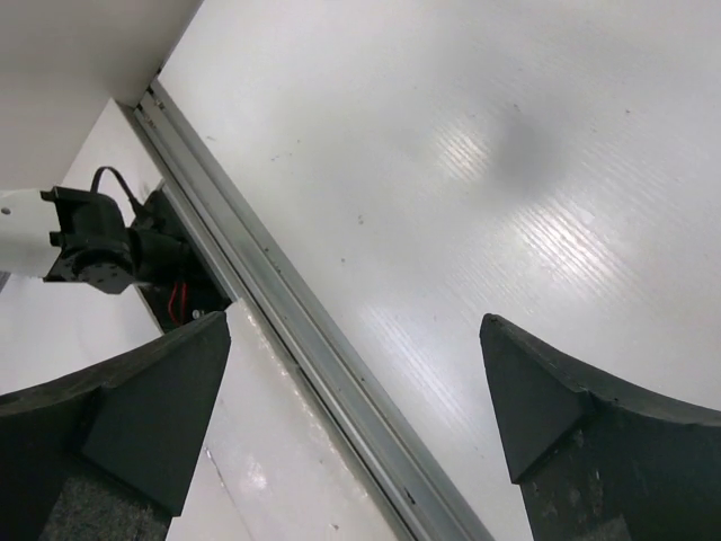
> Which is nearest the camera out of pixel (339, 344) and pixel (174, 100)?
Pixel (339, 344), it seems.
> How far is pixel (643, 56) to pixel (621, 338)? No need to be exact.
Straight line: 20cm.
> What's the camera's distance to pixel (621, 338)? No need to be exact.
Somewhere near 29cm.
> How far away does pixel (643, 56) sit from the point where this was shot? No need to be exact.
I'd estimate 30cm.
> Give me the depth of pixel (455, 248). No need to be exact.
Estimated at 36cm.
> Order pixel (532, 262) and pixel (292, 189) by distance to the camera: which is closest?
Pixel (532, 262) is closest.
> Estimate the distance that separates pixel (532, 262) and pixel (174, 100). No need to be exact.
My estimate is 50cm.
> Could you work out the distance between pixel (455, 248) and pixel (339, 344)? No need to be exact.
Roughly 14cm.
